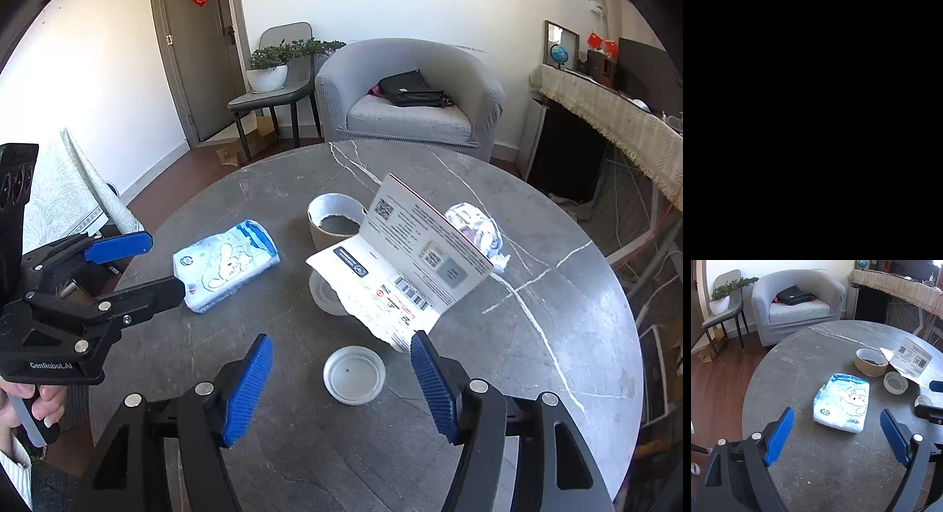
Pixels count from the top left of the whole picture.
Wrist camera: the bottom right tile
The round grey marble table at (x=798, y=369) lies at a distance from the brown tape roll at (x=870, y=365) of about 11 cm.
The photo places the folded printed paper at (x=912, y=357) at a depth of 19 cm.
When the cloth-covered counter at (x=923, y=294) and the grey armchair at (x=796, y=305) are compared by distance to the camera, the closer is the cloth-covered counter.
